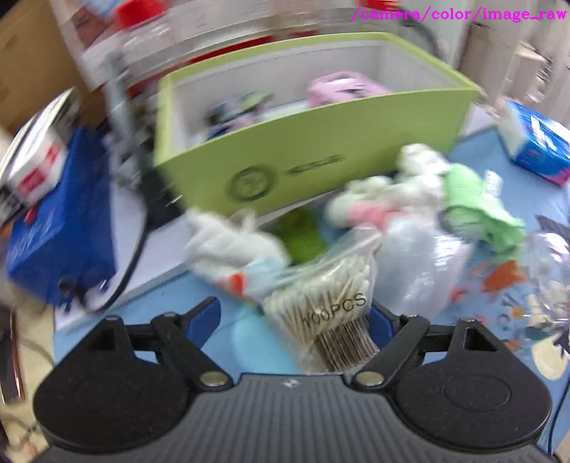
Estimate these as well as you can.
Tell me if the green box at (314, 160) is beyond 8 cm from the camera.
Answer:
Yes.
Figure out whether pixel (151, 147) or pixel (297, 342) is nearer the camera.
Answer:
pixel (297, 342)
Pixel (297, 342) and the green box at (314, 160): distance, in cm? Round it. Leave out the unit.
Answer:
14
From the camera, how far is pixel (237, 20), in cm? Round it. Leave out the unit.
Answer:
26
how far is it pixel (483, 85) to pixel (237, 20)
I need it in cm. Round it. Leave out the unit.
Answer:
66
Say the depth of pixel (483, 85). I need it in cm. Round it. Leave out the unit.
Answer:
50
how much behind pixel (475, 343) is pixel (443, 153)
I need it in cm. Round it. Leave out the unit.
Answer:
18
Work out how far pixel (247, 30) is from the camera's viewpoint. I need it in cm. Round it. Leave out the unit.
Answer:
27
